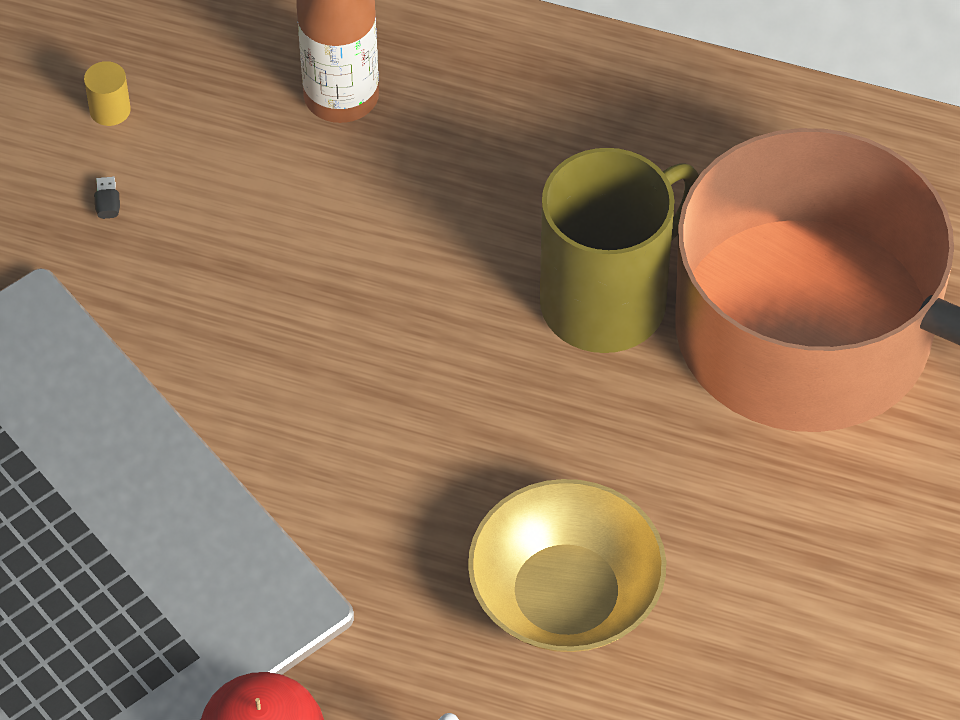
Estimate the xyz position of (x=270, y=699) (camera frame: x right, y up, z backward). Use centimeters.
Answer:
(-12.0, -19.4, -183.0)

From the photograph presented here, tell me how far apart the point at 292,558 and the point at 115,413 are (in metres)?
0.155

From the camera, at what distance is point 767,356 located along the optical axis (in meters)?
1.946

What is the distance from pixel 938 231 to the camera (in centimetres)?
200.1

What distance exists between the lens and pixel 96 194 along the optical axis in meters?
2.102

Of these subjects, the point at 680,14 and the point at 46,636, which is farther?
the point at 680,14

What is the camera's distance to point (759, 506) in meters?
1.978

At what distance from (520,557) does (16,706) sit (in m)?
0.316

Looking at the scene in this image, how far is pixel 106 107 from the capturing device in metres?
2.129

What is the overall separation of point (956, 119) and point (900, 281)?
0.144 meters

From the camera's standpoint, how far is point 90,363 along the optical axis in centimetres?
202.5

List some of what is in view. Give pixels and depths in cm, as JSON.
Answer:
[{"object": "bowl", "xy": [567, 565], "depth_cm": 195.1}, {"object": "mug", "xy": [608, 218], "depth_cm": 205.4}]

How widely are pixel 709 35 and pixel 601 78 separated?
48.42 inches

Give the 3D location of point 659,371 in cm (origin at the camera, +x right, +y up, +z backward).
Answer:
(11.4, -0.7, -203.4)

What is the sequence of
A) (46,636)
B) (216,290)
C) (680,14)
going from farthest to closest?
(680,14) > (216,290) > (46,636)

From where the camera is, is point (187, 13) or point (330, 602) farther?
point (187, 13)

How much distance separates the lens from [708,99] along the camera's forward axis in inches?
84.89

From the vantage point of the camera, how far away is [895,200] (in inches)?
80.29
